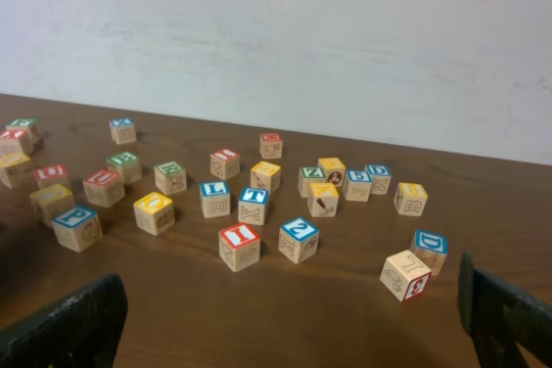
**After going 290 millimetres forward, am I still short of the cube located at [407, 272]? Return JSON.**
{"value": false}

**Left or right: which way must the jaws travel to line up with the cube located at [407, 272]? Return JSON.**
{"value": "right"}

